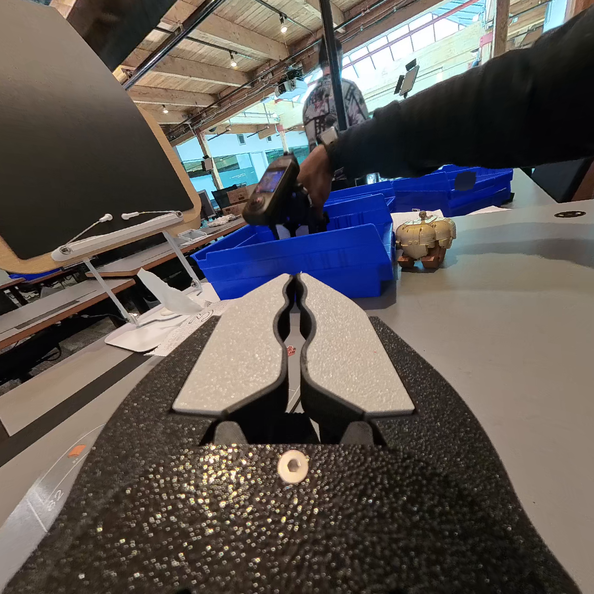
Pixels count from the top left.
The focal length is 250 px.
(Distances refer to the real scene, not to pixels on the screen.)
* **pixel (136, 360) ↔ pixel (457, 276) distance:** 0.455 m
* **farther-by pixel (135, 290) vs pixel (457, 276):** 1.444 m
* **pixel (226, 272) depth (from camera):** 0.388 m
